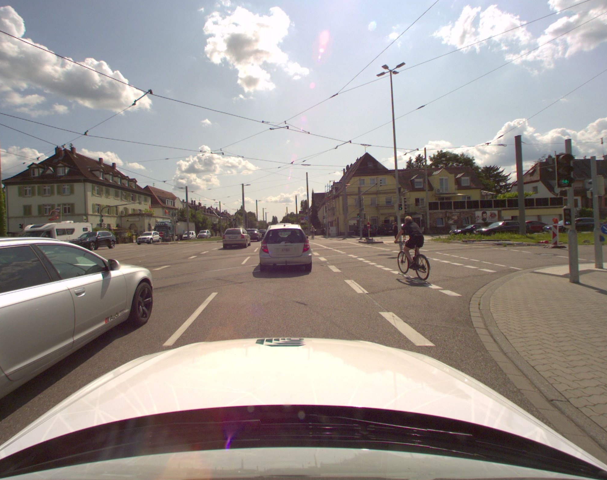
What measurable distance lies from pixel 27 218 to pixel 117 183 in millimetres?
14958

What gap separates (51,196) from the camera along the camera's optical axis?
4172 centimetres

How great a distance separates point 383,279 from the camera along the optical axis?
847 centimetres

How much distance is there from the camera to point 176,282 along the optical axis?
7965mm

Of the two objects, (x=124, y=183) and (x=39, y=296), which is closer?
(x=39, y=296)

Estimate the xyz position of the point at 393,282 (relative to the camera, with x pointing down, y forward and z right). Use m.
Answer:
(1.09, 8.01, 2.30)

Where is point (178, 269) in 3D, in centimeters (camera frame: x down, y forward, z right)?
(108, 1049, -466)

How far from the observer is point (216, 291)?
6.82 meters

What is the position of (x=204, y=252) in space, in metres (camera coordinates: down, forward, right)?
(0.79, 17.74, -6.18)

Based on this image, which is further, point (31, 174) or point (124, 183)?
point (124, 183)

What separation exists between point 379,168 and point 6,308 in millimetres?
46901

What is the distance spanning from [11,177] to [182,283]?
2167 inches

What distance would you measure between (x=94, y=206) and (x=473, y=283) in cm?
5256

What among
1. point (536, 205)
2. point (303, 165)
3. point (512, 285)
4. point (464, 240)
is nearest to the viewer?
point (512, 285)

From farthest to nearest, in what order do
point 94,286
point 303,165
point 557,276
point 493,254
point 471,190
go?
point 471,190
point 303,165
point 493,254
point 557,276
point 94,286

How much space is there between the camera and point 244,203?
153 feet

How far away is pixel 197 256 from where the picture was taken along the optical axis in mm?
15610

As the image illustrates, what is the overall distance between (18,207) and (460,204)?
64739mm

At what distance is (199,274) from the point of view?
367 inches

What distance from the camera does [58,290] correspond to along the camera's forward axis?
272cm

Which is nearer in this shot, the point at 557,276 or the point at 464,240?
the point at 557,276

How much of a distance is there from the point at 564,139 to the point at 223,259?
12207mm

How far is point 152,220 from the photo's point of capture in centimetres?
5537
